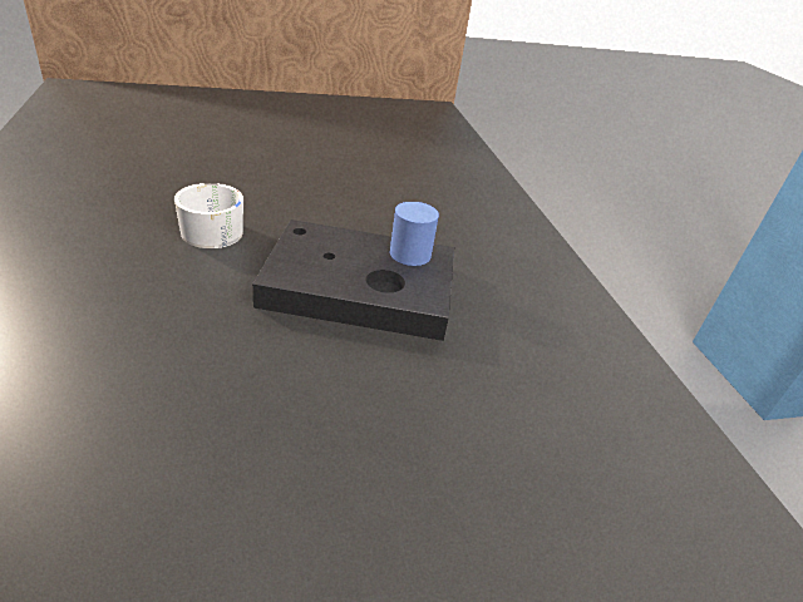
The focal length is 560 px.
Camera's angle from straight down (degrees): 53
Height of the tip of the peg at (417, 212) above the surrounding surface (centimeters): 4.0
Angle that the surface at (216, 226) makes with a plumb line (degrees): 3
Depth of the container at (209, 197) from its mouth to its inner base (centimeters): 3.2
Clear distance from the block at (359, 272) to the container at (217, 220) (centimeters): 4.1
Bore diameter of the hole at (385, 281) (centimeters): 3.1
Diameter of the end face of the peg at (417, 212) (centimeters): 3.5
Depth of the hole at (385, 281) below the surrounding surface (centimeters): 1.1
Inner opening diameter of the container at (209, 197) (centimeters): 4.9
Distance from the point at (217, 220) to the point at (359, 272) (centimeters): 13.0
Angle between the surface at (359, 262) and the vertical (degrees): 90
